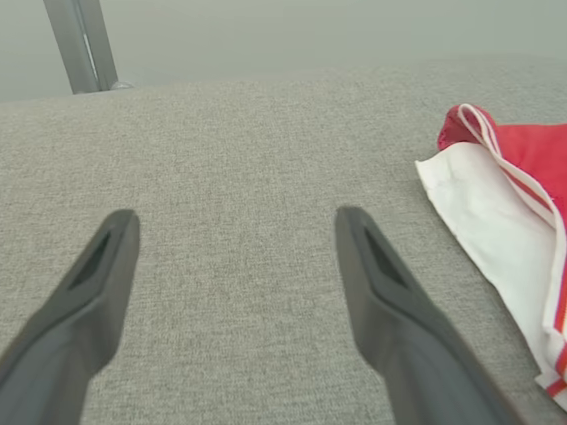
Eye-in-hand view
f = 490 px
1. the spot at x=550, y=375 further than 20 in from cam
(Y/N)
N
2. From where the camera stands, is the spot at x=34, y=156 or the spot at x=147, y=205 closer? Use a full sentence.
When the spot at x=34, y=156 and the spot at x=147, y=205 are compared by distance to the camera, the closer is the spot at x=147, y=205.
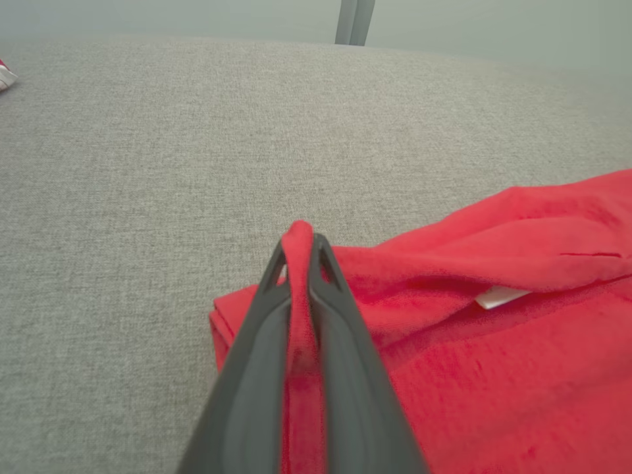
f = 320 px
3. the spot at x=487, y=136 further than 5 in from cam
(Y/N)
Y
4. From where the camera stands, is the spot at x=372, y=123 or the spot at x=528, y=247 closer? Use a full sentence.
When the spot at x=372, y=123 and the spot at x=528, y=247 are compared by distance to the camera, the closer is the spot at x=528, y=247.
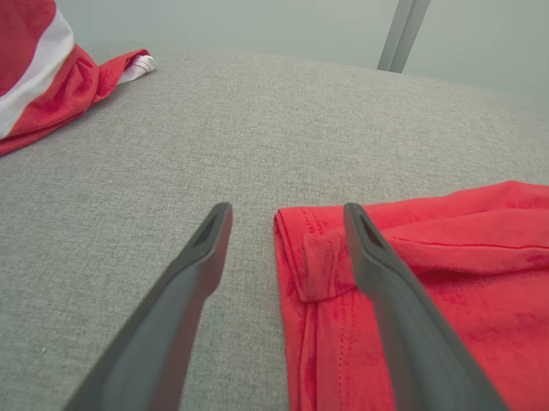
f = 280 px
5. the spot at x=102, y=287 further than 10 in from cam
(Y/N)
N
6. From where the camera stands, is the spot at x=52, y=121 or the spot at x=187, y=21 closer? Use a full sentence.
When the spot at x=52, y=121 and the spot at x=187, y=21 are compared by distance to the camera, the closer is the spot at x=52, y=121.
